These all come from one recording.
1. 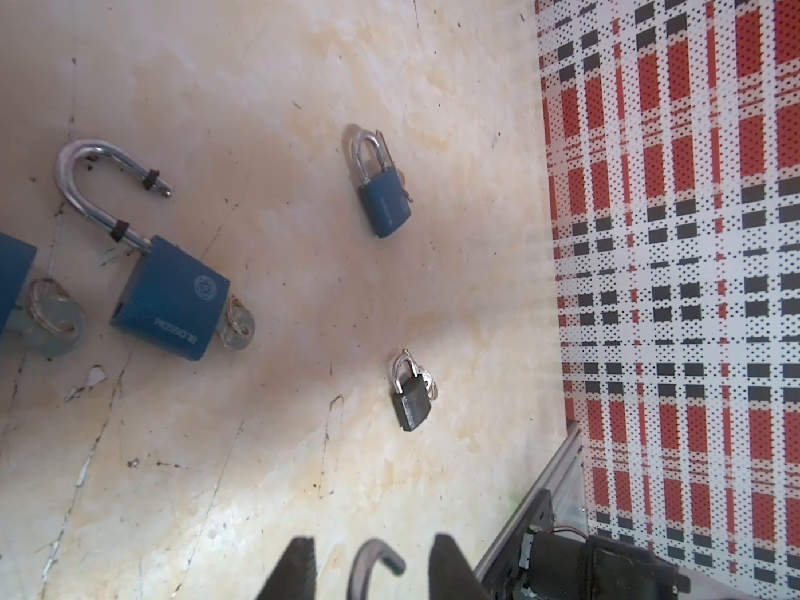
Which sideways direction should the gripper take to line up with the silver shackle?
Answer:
left
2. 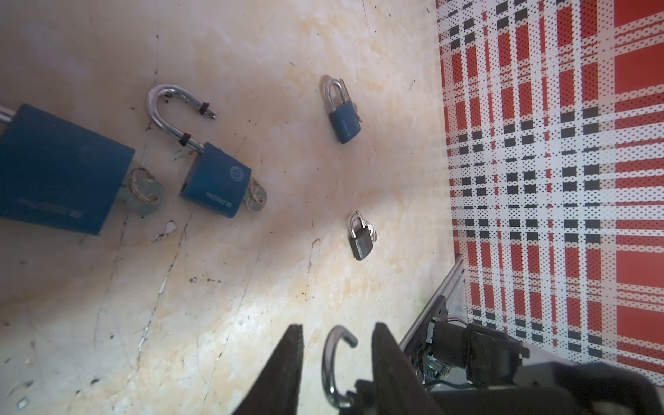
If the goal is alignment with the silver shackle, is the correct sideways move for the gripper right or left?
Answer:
left
